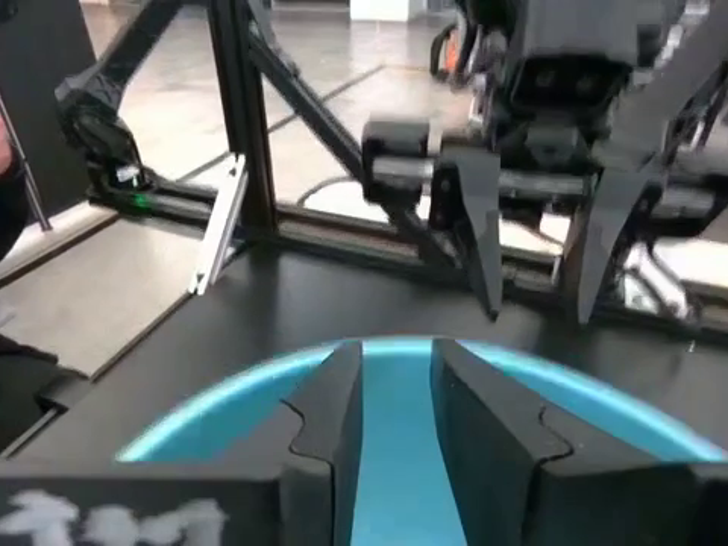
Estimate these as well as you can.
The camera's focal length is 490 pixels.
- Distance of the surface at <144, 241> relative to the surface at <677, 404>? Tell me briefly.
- Around 577mm, point to point.
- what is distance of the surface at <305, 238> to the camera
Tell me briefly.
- Somewhere near 571mm.
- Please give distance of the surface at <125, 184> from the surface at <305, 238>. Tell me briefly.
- Roughly 287mm.
